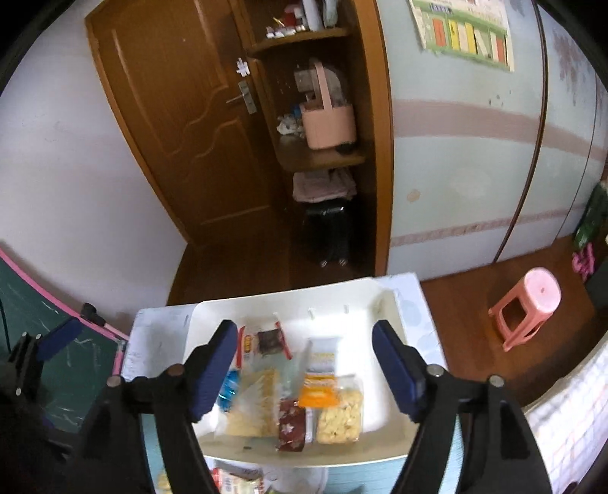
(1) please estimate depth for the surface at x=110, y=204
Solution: 890 millimeters
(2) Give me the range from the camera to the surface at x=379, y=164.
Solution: 620 millimeters
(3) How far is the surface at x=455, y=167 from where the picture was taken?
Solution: 638 millimeters
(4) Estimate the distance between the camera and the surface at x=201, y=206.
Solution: 1445 millimeters
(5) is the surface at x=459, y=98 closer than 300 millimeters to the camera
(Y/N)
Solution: N
